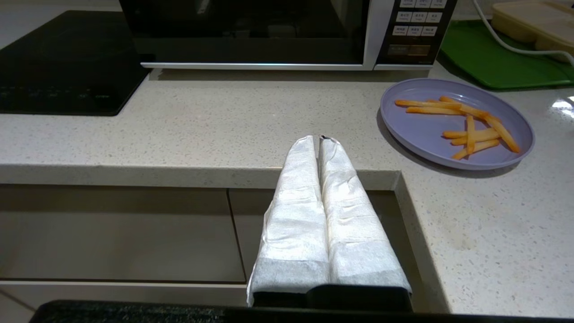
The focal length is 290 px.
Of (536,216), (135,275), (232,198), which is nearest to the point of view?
(536,216)

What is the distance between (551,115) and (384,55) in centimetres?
27.3

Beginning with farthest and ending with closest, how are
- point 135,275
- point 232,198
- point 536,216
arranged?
point 135,275
point 232,198
point 536,216

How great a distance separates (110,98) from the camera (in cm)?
45.1

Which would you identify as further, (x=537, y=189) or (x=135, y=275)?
(x=135, y=275)

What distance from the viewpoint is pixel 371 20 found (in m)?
0.415

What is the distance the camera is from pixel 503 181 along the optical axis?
34.0 centimetres

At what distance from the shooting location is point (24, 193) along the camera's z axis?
0.413m

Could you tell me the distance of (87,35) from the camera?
63.7cm

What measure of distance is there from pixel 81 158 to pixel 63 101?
0.506 feet

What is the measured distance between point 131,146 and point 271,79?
0.785 ft

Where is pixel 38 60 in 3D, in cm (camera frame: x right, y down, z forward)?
(-48.7, -20.2, 56.3)

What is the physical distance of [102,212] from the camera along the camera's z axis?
0.460 meters

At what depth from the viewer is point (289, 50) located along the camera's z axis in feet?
1.516

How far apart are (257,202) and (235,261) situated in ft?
0.713

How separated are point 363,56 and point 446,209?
278 millimetres

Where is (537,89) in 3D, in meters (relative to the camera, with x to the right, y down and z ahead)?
(0.438, -0.129, 0.496)

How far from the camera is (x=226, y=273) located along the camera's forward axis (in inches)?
24.52

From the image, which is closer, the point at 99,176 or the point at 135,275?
the point at 99,176

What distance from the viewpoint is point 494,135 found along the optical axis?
0.386m

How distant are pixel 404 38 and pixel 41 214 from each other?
63.8cm

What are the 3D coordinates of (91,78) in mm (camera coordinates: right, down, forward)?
(-340, -148, 499)
